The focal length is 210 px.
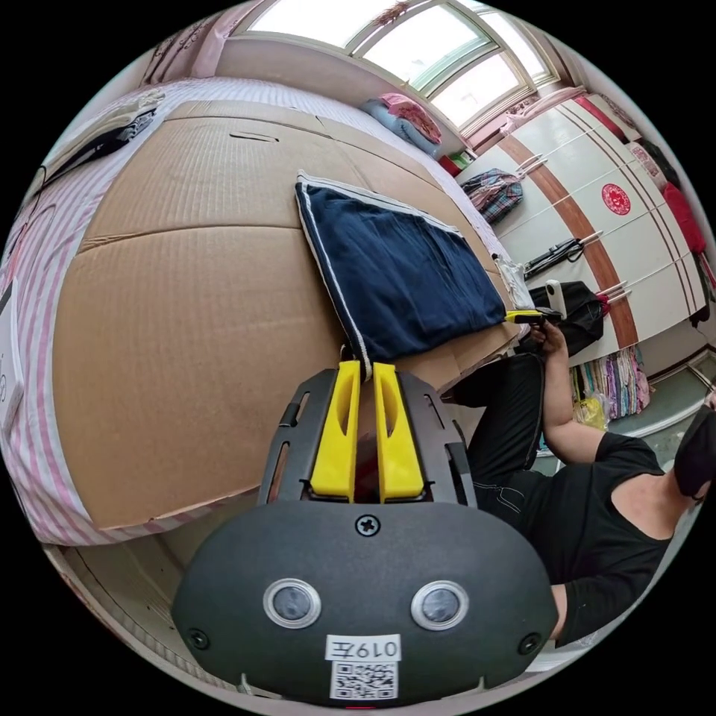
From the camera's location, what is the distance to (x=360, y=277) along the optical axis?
0.969 feet

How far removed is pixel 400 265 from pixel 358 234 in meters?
0.097

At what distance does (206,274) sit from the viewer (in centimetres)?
18.7

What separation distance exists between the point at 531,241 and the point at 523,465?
2634mm

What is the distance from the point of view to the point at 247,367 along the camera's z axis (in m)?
0.193

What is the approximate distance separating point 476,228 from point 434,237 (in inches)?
42.91

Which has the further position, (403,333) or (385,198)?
(385,198)

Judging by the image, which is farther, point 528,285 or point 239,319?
point 528,285

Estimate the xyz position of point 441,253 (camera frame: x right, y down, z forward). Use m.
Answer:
(0.206, -0.284, 0.478)

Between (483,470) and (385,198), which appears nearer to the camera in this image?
(385,198)

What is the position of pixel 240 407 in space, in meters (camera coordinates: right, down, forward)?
(-0.116, 0.042, 0.179)

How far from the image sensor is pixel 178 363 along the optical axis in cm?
15.3

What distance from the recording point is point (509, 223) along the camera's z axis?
1868 mm

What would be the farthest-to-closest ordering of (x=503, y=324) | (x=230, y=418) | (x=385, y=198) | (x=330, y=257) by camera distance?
(x=503, y=324), (x=385, y=198), (x=330, y=257), (x=230, y=418)

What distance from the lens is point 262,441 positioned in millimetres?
182

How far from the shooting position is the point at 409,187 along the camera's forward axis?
632 mm

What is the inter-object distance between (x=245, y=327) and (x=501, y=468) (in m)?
0.729

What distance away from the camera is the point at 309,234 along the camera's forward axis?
0.883ft

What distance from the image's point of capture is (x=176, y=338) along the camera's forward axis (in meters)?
0.156

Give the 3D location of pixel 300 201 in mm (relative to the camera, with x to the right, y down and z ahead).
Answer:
(-102, -272, 282)

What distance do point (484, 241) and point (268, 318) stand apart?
1.525 meters

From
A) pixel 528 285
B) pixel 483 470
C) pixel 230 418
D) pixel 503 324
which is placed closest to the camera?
pixel 230 418

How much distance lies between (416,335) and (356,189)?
0.365 metres
